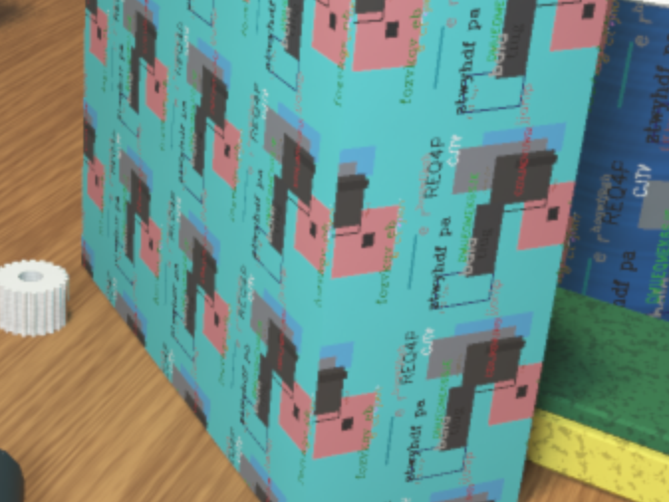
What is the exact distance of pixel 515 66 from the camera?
362 mm

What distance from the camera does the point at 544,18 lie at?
360mm

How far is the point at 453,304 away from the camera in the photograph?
385mm

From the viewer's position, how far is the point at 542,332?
40.3cm

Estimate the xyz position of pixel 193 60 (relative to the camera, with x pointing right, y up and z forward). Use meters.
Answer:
(-0.038, 0.052, 0.420)

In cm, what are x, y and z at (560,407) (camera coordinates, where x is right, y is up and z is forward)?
(6.2, -4.4, 43.7)

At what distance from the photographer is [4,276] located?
0.491 meters

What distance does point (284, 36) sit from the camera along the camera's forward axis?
0.368 metres

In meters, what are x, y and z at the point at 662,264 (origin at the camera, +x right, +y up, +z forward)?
(0.101, -0.005, 0.494)

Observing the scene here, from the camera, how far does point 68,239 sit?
55.6 cm

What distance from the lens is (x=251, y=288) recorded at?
0.405 m

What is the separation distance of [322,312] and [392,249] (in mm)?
22

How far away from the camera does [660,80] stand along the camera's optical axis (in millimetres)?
467
